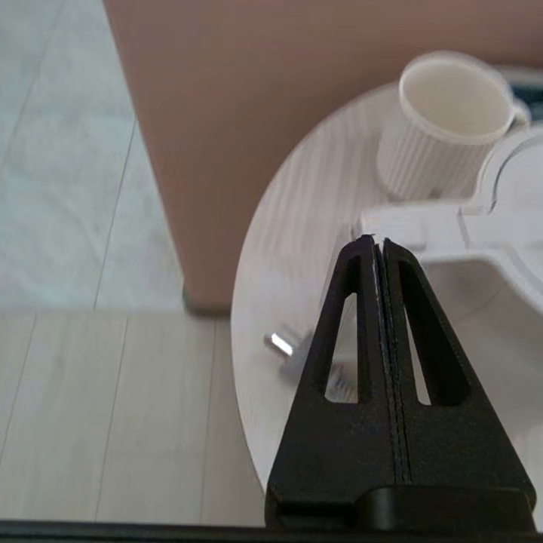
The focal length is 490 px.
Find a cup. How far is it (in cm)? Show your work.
Pixel: (457, 111)
Endpoints: (388, 191), (491, 66)
Size in the image = √((491 - 388)² + (191 - 66)²) = 162 px
Real size ≈ 13.0 cm
Distance from the camera = focal length × real size / size in the image = 490 × 13.0 / 162 = 39.3 cm
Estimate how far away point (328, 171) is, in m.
0.447
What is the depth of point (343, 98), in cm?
59.7
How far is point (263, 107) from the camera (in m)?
0.613
